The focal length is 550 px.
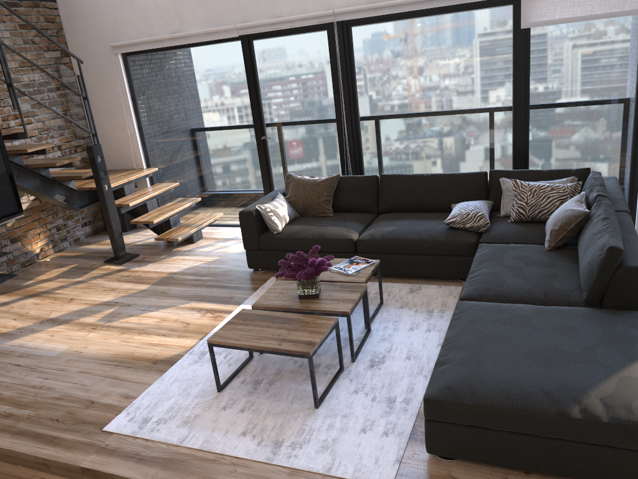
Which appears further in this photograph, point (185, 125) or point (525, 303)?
point (185, 125)

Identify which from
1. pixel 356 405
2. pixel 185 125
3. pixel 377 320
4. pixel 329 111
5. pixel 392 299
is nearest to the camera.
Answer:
pixel 356 405

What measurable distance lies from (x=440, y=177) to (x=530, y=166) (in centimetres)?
90

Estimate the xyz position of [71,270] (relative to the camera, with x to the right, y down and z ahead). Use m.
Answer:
(-2.53, 0.23, 5.65)

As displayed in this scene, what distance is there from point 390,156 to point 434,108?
0.63 m

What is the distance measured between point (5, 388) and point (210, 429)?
5.25 ft

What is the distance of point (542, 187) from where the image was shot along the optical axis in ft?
13.9

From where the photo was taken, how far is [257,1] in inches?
211

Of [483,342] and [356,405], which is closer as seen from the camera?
[483,342]

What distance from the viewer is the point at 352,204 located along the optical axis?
515 cm

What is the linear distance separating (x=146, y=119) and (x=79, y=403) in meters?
3.97

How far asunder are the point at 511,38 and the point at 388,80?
113 cm

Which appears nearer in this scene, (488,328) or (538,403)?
(538,403)

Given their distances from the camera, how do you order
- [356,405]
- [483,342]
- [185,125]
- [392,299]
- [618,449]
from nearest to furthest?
[618,449] → [483,342] → [356,405] → [392,299] → [185,125]

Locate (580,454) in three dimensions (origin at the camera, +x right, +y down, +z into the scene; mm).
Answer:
(1056, 833, 2231)

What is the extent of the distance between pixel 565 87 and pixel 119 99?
15.4 feet

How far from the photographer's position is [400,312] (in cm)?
393

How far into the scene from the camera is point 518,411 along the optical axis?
7.47 feet

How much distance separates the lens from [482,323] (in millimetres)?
2917

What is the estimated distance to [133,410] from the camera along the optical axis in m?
3.18

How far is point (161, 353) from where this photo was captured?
3.79m

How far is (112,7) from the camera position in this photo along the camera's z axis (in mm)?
5977

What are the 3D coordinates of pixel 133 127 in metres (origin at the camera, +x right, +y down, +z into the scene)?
(-2.16, -1.40, 6.44)
